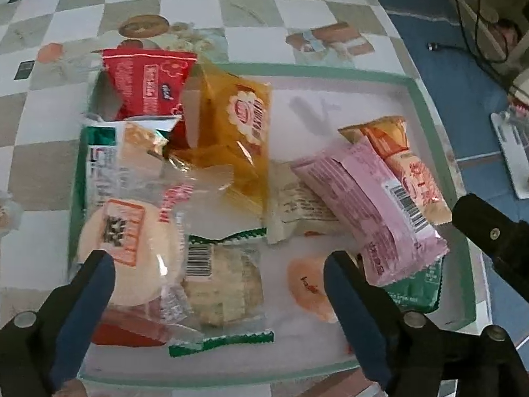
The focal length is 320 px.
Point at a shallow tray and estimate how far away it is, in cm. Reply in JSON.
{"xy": [322, 70], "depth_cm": 26.2}
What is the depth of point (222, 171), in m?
0.207
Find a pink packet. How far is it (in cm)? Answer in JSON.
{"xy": [365, 197], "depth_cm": 17.7}
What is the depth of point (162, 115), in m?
0.219
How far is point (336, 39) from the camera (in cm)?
31.5
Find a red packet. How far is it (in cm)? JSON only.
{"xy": [150, 83], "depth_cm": 22.3}
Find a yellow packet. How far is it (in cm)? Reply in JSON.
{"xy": [233, 135], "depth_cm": 20.1}
